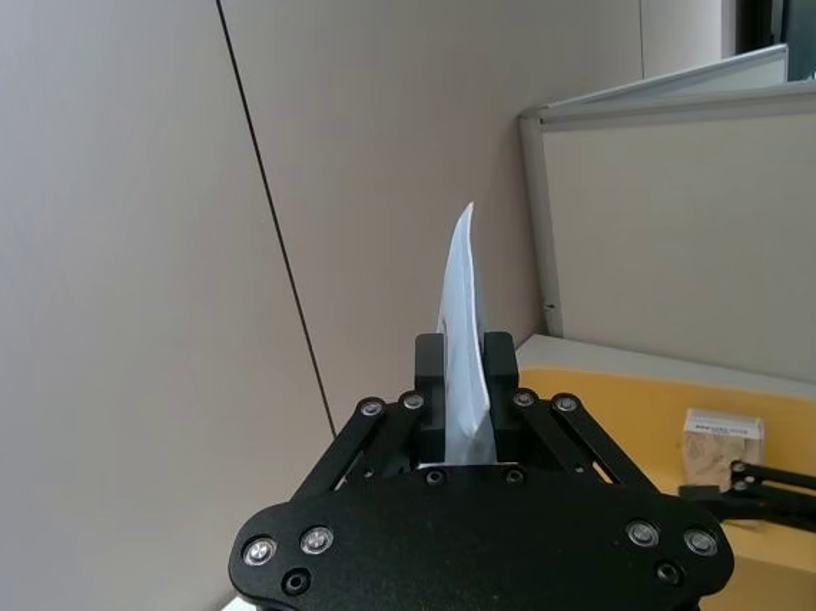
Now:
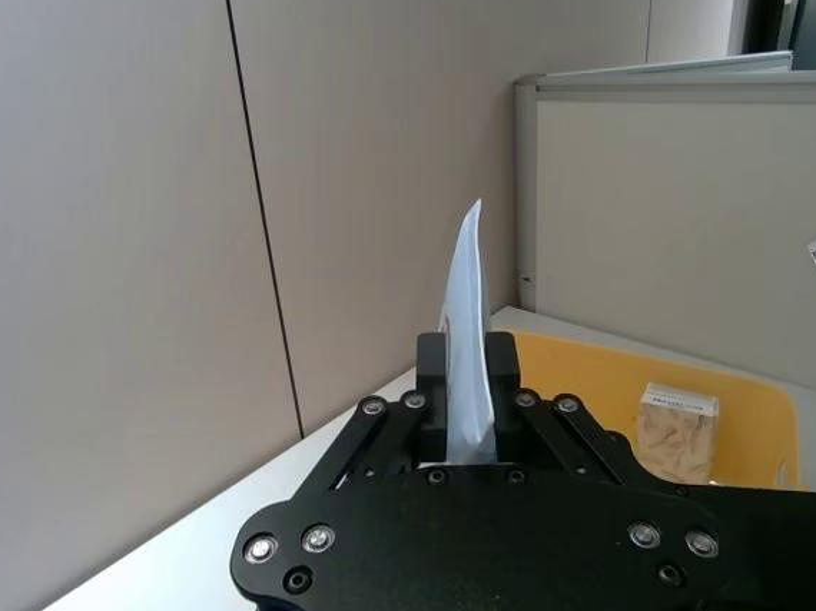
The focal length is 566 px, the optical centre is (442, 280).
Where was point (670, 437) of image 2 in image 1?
[717, 463]
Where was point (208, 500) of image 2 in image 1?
hidden
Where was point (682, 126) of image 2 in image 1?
[689, 145]
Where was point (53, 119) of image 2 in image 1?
[90, 229]
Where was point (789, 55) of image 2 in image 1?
[784, 48]
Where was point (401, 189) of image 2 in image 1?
[419, 237]
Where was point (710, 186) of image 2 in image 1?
[725, 200]
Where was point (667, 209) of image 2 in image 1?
[684, 226]
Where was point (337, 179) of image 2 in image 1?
[357, 239]
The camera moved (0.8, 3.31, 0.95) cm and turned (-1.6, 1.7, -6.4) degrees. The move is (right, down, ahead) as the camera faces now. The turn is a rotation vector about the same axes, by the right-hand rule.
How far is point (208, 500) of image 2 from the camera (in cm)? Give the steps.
Match in image 1: hidden, so can't triangulate
Estimated depth ≈ 55.0 cm
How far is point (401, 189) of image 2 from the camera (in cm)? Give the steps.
Match in image 1: (419, 237)
Lens distortion: small
With the camera's turn undone = (419, 237) rotated by (1.6, -1.7, 6.4) degrees = (408, 218)
Disparity in y = 218 - 189 = 29 px
Pixels from centre = 218 - 280 = -62 px
Depth = (focal length · move down - pixels from centre · move ahead) / disparity = (566 · 3.31 - (-62) · 0.95) / 29 = (1873.46 - (-58.9)) / 29 = 1932.36 / 29 = 66.6 cm
